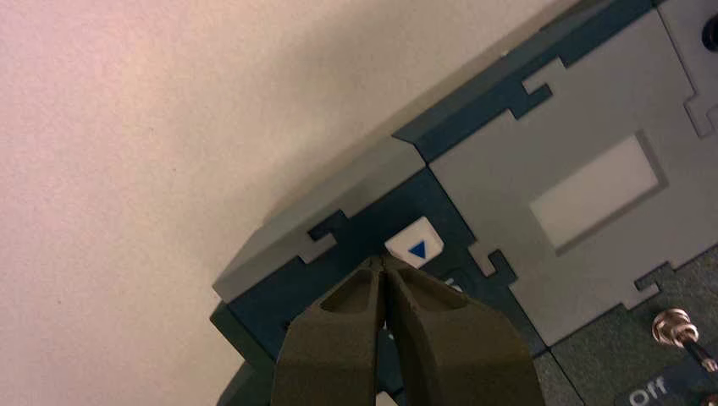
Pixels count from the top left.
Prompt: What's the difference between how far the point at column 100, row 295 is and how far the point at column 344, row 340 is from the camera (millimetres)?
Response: 162

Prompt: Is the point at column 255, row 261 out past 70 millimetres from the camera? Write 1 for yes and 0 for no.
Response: 1

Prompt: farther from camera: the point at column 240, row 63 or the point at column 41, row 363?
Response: point at column 41, row 363

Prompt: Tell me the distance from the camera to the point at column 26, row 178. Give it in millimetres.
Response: 219

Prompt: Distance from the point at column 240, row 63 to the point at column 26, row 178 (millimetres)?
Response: 149

